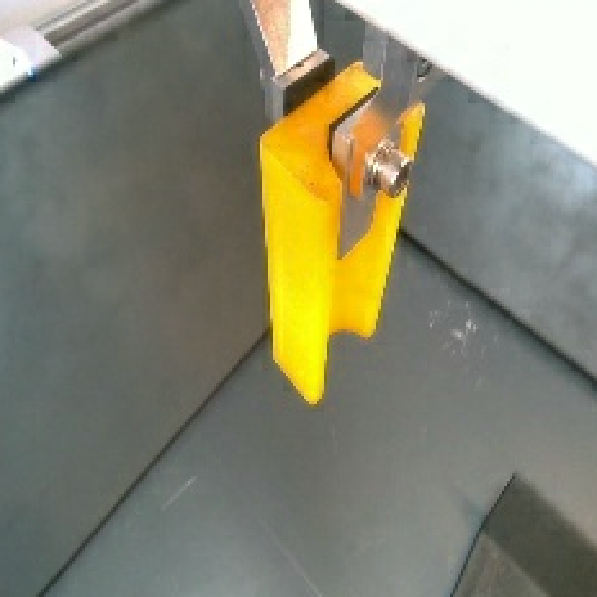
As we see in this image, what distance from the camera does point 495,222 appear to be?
1.232 ft

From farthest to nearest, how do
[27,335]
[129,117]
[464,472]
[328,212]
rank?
[464,472] > [129,117] > [27,335] > [328,212]

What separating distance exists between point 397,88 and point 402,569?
0.263 m

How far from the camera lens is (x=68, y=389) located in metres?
0.275

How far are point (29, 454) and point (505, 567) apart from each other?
328 mm

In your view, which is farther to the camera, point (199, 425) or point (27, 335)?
point (199, 425)

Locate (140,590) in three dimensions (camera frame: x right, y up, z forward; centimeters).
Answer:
(-11.0, -15.2, 27.8)

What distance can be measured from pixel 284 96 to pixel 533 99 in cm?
8.3

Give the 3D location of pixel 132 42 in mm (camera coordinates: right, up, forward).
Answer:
(-122, 142, 292)

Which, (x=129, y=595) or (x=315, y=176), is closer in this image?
(x=315, y=176)

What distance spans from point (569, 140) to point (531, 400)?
332 millimetres

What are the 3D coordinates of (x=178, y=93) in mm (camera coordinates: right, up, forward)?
(-94, 120, 312)

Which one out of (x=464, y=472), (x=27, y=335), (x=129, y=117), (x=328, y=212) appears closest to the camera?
(x=328, y=212)

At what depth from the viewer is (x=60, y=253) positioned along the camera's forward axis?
0.885ft

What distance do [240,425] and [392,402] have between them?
128 mm

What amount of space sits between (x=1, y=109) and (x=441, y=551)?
1.221 feet

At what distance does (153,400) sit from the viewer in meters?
0.308

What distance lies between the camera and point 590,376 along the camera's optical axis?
1.159 ft

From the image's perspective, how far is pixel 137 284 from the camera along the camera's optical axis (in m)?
0.299

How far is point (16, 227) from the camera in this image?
256 mm

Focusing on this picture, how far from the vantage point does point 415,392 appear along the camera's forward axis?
0.346 meters

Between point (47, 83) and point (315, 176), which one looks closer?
point (315, 176)

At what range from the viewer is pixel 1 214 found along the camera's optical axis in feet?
0.824
